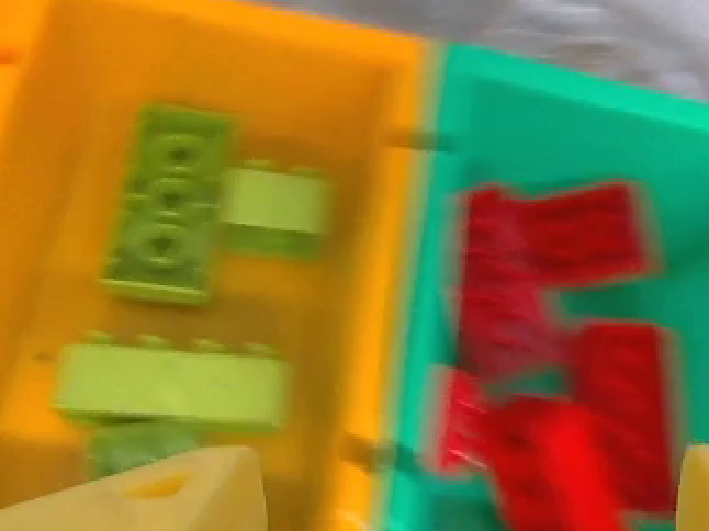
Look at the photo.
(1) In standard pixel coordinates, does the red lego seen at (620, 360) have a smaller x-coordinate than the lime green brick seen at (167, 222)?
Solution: no
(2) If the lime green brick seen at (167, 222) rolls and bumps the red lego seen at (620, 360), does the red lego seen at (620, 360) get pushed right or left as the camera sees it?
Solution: right
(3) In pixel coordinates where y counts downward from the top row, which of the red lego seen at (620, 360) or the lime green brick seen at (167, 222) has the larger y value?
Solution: the red lego
